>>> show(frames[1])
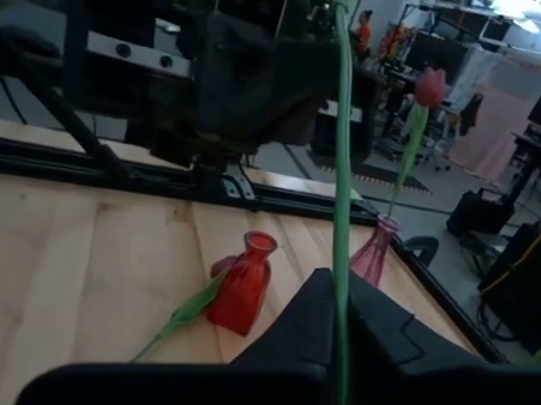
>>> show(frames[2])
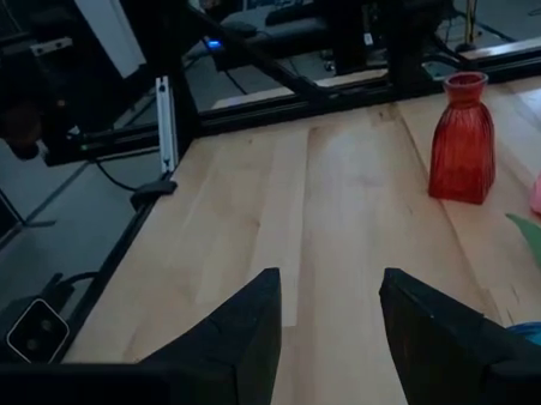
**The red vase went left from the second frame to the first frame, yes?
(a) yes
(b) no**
(a)

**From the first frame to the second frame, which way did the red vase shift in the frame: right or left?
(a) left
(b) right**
(b)

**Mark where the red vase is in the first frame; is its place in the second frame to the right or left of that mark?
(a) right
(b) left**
(a)

